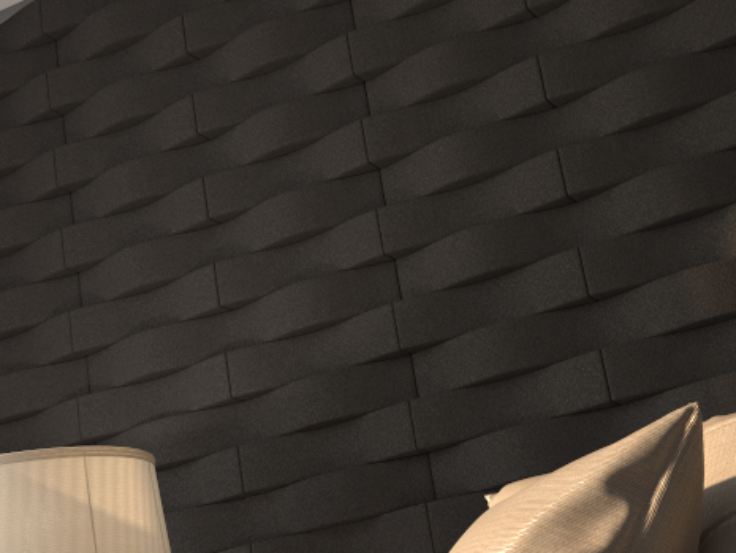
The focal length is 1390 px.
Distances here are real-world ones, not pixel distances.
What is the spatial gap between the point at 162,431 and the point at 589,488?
1693 millimetres

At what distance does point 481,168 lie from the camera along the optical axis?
272cm

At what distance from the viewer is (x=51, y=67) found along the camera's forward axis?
338cm

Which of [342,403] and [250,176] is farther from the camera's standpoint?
[250,176]

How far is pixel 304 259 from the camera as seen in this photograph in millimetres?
2927

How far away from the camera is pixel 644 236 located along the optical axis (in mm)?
2561

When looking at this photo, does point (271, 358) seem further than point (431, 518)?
Yes

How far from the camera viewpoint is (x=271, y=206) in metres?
2.95

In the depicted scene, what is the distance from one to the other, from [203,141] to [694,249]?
1160 mm

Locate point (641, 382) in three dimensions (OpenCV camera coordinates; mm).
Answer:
(492, 190, 2498)

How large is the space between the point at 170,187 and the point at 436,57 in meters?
0.69

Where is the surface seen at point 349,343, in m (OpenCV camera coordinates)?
(-0.04, 0.13, 2.82)

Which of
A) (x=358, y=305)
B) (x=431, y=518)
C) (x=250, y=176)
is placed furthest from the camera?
(x=250, y=176)

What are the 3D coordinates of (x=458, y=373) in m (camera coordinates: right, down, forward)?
(0.17, 0.19, 2.68)

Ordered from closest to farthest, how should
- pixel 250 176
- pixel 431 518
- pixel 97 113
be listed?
pixel 431 518 → pixel 250 176 → pixel 97 113

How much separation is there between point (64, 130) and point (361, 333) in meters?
1.00

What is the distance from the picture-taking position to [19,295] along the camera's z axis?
325 cm

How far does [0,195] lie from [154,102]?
1.62 ft

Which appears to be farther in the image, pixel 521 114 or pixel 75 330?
pixel 75 330

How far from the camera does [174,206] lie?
3.09 m

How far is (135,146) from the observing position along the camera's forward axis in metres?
3.20

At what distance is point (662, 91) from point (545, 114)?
0.83ft

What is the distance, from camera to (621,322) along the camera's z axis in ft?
8.42
